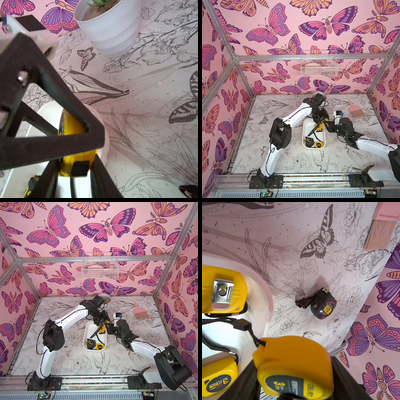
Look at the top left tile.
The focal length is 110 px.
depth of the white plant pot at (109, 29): 21.0 centimetres
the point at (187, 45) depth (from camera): 24.1 centimetres
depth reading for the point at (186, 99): 20.4 centimetres
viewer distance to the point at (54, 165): 7.6 centimetres
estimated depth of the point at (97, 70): 29.9 centimetres
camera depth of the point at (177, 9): 28.4 centimetres
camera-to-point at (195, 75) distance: 21.5 centimetres
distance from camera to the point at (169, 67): 23.5 centimetres
